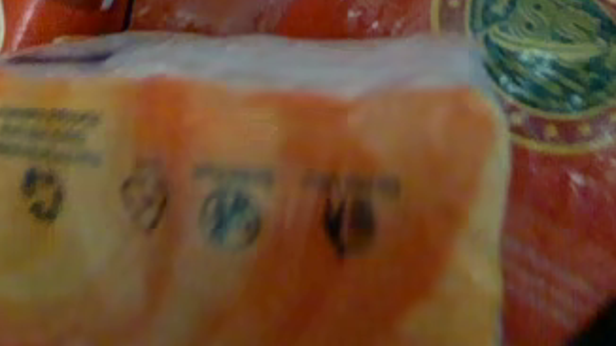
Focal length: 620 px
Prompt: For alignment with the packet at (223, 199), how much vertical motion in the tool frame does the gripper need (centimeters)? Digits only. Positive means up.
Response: 3.5

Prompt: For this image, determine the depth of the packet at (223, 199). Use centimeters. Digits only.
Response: 6.1

